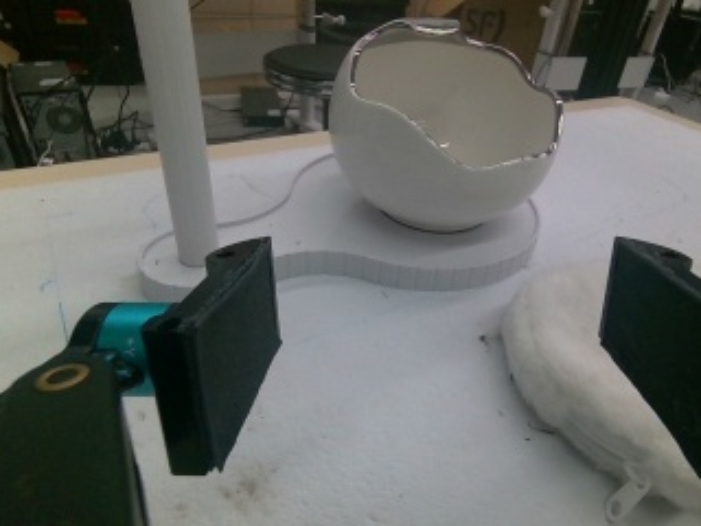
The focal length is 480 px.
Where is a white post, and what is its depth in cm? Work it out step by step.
Location: (167, 104)
Edges: (159, 134), (202, 128)
Size in pixels = √((202 − 159)² + (134 − 128)²) = 43 px
Actual size ≈ 1.8 cm
Depth = focal length × actual size / size in pixels = 480 × 1.8 / 43 = 20.1 cm
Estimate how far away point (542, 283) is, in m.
0.236
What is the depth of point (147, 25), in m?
0.177
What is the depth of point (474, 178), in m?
0.239
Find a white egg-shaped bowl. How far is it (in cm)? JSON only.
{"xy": [445, 126], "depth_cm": 33.3}
